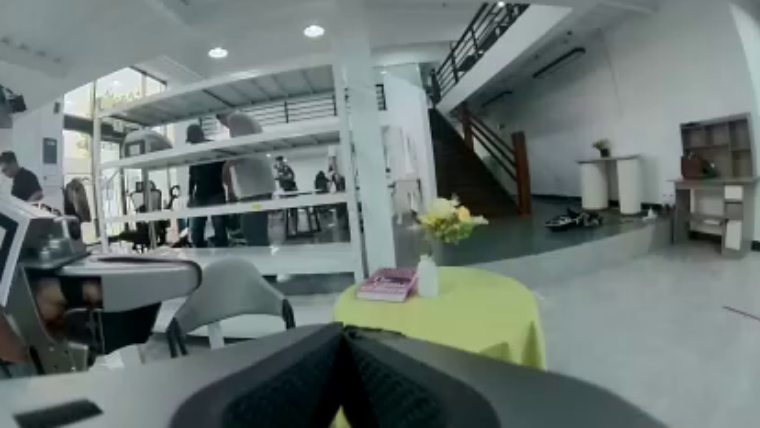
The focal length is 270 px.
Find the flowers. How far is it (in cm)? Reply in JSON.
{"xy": [448, 221], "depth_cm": 77.9}
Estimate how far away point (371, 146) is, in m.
2.07
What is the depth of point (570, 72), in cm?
361.6
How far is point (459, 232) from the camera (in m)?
0.76
